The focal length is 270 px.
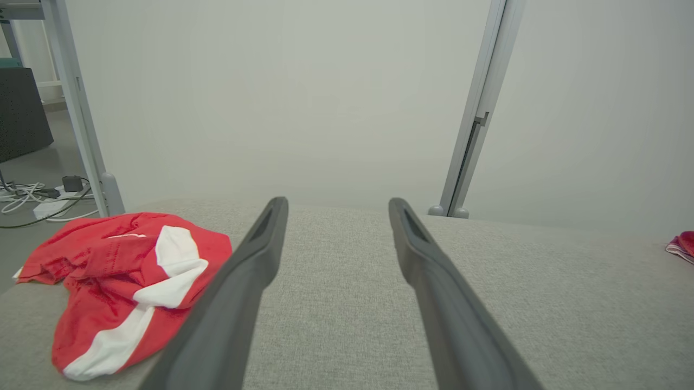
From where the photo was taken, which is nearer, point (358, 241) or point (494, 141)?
point (358, 241)

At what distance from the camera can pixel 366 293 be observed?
266 millimetres

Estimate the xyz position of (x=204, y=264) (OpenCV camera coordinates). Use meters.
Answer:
(-0.131, 0.070, 0.240)

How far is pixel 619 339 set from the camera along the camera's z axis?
231 mm

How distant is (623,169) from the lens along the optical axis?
660 mm

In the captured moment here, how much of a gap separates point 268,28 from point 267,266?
64.3 centimetres

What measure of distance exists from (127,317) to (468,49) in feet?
2.327

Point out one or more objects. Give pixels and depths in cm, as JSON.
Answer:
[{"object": "crumpled red-and-white garment", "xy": [125, 287], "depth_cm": 20.8}]

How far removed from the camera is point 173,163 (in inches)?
28.68

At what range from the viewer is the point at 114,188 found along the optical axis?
76.6cm

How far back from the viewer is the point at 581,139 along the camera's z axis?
0.639 meters

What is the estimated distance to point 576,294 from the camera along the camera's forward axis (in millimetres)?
283

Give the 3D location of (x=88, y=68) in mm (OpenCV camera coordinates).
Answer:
(-653, -301, 629)

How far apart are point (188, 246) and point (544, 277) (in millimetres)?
398

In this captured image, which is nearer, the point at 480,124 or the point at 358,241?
the point at 358,241

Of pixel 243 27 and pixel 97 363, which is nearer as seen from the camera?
pixel 97 363

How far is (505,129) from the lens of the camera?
644 mm

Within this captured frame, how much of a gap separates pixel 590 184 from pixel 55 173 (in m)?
2.058
